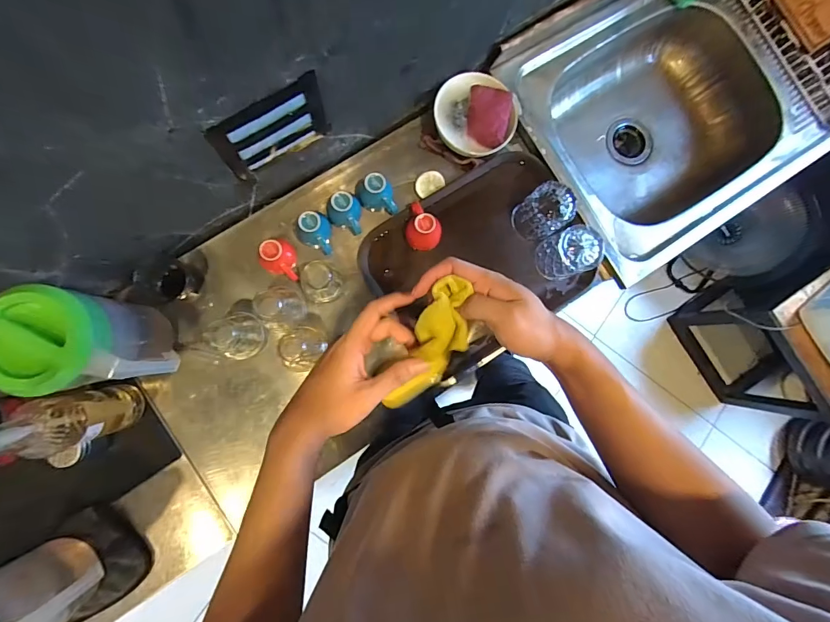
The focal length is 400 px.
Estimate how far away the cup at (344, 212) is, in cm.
69.7
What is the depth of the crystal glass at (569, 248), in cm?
70.3
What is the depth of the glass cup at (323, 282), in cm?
67.7
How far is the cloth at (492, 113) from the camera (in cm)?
70.4
